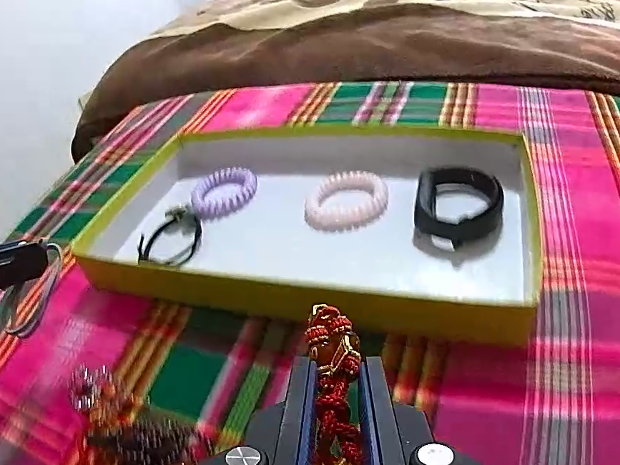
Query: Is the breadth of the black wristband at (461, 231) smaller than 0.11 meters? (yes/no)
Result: Yes
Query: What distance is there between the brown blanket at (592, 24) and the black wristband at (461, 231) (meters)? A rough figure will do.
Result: 0.84 meters
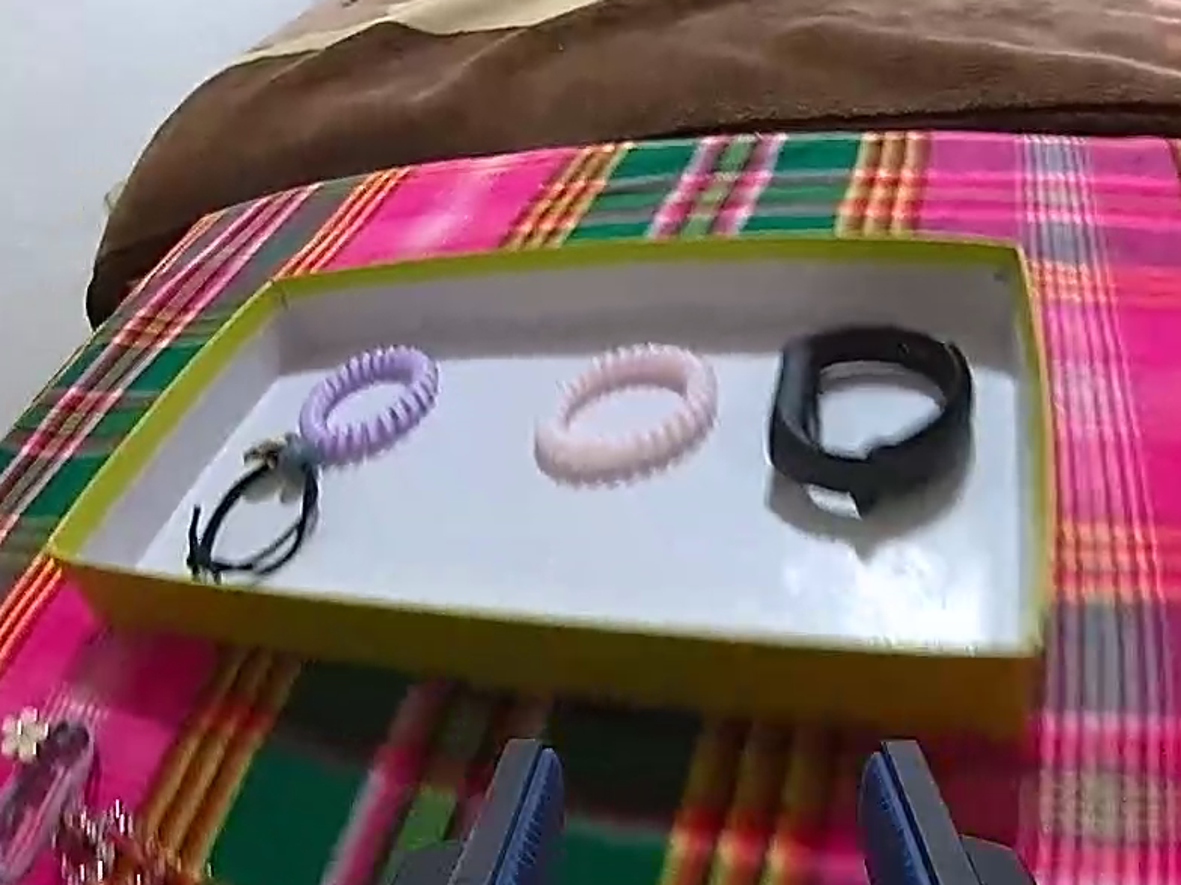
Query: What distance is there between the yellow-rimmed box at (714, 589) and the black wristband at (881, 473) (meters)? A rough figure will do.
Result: 0.05 meters
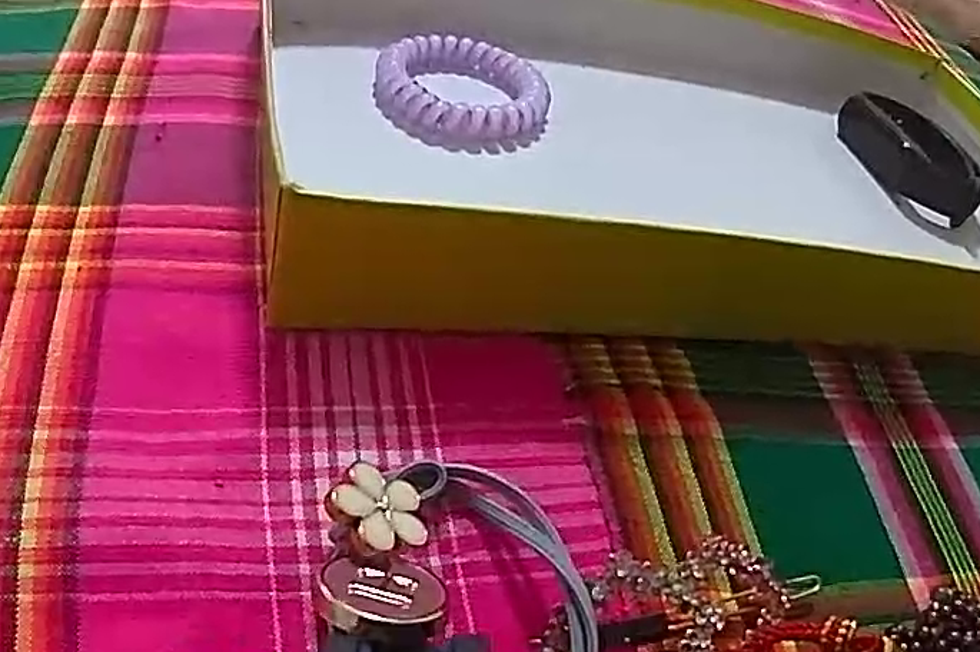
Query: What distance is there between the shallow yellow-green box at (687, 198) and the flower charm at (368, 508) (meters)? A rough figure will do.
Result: 0.15 meters
